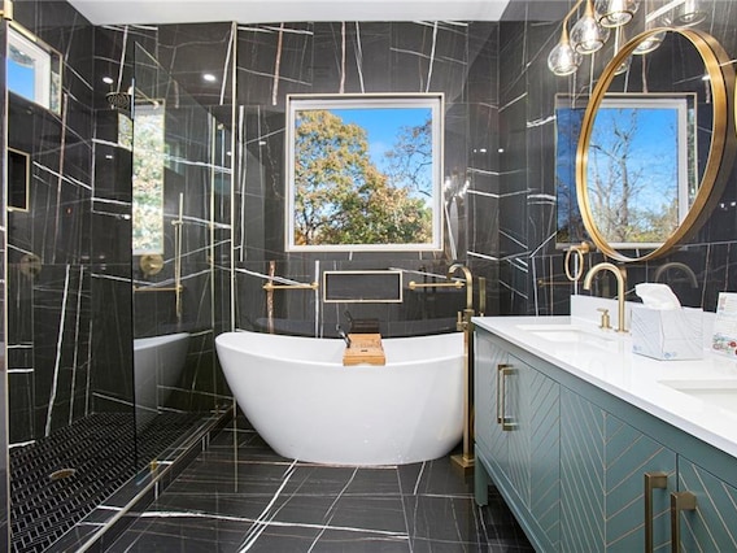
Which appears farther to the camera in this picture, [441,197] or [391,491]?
[441,197]

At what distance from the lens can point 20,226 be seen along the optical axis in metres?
2.52

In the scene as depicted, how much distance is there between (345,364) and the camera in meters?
2.28

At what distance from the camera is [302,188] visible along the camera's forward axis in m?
3.13

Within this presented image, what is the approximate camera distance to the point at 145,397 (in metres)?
2.27

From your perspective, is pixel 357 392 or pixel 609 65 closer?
pixel 609 65

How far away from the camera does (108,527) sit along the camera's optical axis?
1.65 meters

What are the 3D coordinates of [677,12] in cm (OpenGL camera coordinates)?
(98, 83, -144)

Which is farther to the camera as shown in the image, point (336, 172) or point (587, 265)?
point (336, 172)

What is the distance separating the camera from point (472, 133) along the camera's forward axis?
308cm

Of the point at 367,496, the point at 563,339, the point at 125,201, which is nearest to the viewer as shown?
the point at 563,339

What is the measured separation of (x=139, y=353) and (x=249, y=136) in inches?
63.6

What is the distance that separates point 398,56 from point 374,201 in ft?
3.27

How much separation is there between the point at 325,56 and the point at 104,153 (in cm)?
164

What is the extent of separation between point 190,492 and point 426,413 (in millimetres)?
1187

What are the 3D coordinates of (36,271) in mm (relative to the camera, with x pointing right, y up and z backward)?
(-1940, 27, -2624)

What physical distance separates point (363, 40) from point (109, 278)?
234cm

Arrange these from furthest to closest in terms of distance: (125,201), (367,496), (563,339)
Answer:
1. (125,201)
2. (367,496)
3. (563,339)

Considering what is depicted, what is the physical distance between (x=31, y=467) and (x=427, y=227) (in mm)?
2576

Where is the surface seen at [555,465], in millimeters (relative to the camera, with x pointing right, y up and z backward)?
(499, -503, -1211)

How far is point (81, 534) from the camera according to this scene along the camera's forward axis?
1.57 metres

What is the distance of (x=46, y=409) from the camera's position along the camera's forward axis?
265cm

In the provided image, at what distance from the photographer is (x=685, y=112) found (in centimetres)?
140
